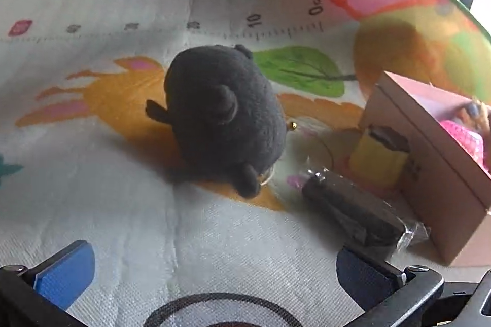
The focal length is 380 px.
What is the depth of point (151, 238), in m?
0.193
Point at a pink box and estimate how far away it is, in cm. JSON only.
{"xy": [482, 222], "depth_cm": 19.8}
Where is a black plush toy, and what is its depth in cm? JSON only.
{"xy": [225, 114], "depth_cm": 20.0}
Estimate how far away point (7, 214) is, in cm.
17.5
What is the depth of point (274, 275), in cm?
19.2
